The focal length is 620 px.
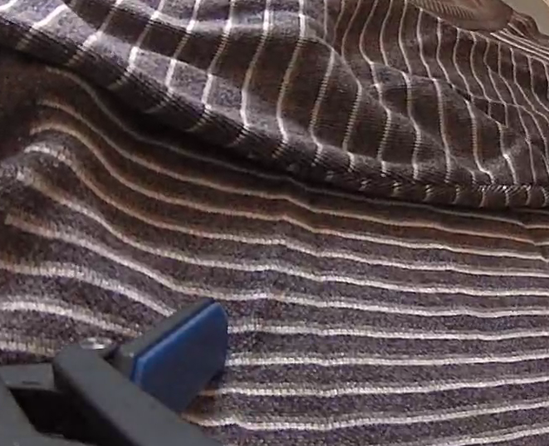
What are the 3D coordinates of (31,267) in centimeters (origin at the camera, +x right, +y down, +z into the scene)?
(-5.6, 1.1, 13.4)

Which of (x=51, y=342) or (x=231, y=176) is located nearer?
(x=51, y=342)

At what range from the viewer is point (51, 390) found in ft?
0.30

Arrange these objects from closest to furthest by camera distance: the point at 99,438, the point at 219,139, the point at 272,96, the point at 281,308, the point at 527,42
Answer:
the point at 99,438 → the point at 281,308 → the point at 219,139 → the point at 272,96 → the point at 527,42

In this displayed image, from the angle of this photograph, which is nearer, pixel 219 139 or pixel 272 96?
pixel 219 139

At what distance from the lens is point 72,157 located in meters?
0.15

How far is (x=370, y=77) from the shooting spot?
0.29 meters

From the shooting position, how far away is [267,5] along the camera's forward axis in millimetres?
262

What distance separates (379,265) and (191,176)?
2.75 inches

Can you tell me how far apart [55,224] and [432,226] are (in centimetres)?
14.8

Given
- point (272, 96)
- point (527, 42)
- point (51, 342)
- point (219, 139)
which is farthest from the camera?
point (527, 42)

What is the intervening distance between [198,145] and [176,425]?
132 millimetres

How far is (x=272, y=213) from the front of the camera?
199 millimetres

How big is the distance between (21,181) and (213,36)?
0.12 m

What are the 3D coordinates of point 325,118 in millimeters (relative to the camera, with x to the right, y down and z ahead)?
(20, -41, 242)

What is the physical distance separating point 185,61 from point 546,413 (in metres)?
0.18

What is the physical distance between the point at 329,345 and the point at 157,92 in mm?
88

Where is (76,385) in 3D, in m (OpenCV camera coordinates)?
(-0.030, 0.024, 0.087)

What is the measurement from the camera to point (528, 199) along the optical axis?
10.87 inches

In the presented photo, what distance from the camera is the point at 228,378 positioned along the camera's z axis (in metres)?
0.15

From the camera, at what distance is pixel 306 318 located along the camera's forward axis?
0.18 meters

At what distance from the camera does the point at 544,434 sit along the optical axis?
7.18 inches

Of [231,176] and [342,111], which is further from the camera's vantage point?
[342,111]
